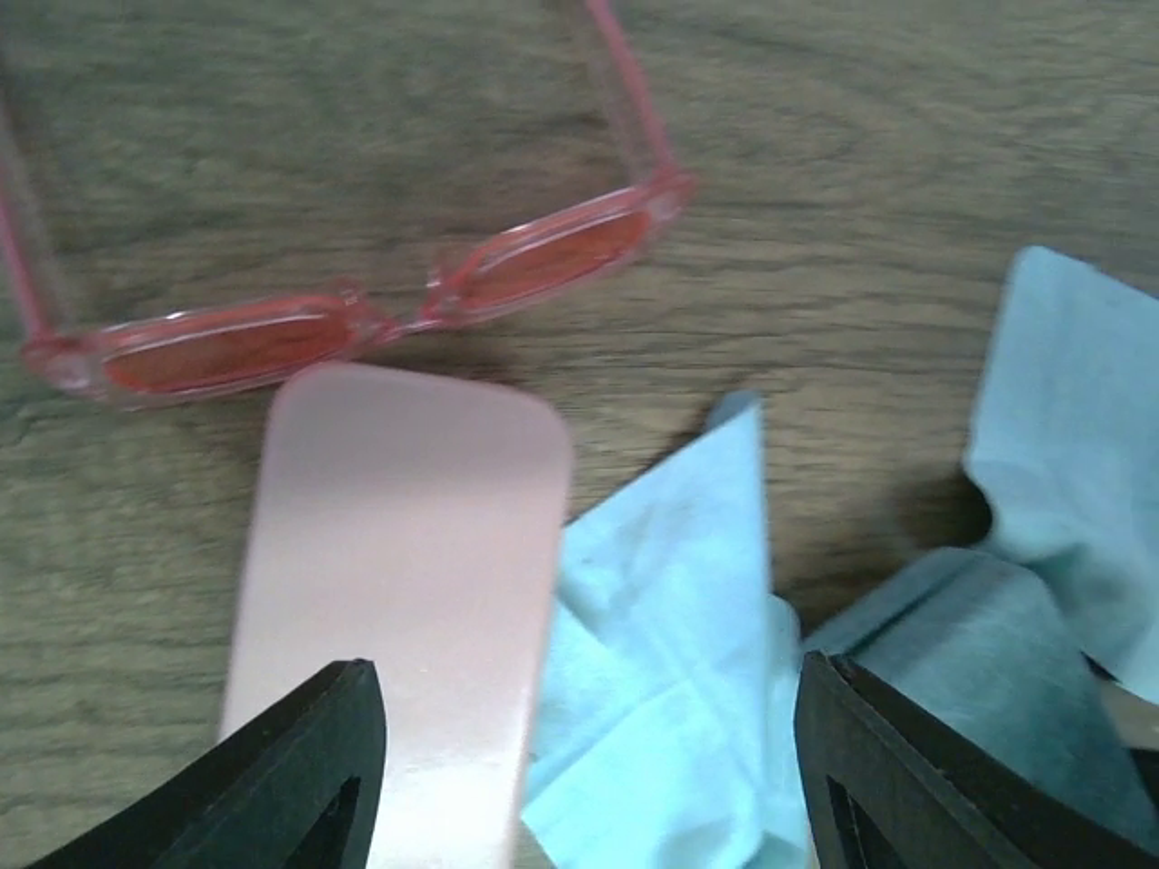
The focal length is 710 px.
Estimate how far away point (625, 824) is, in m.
0.203
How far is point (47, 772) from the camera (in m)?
0.167
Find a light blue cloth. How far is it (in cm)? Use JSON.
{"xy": [661, 750], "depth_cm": 20.4}
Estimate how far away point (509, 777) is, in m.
0.167
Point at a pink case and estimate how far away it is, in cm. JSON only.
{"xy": [408, 515], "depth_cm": 15.8}
